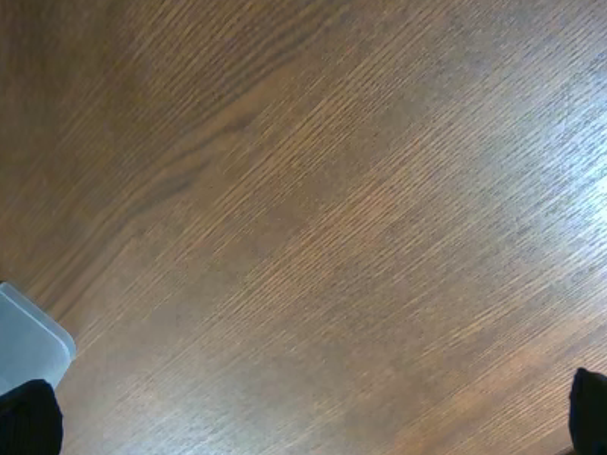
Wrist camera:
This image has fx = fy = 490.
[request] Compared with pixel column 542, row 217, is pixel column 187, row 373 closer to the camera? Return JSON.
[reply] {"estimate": false}
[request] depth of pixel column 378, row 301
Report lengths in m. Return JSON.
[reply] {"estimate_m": 0.306}
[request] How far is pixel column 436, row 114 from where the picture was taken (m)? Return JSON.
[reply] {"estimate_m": 0.261}
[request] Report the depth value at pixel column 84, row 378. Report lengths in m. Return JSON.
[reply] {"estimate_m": 0.346}
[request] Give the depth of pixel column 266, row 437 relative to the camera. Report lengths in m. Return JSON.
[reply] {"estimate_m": 0.355}
